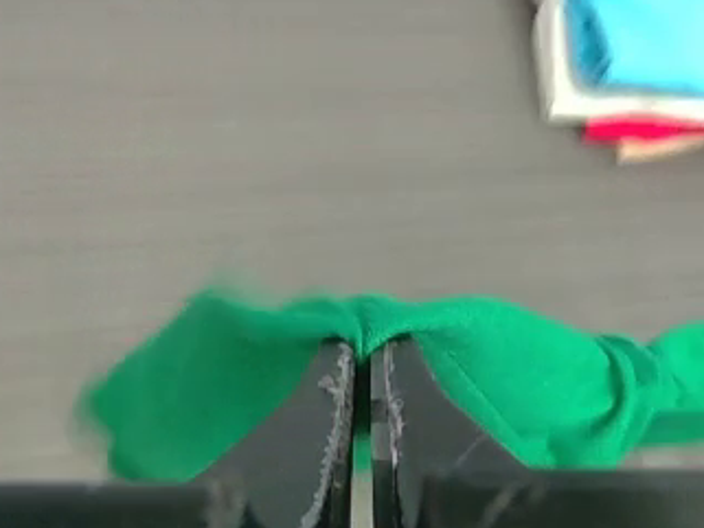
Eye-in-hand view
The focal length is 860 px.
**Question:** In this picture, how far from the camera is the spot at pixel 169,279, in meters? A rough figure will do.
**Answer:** 0.68m

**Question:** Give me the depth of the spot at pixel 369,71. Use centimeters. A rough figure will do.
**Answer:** 83cm

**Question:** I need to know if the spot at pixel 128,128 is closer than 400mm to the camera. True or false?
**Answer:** false

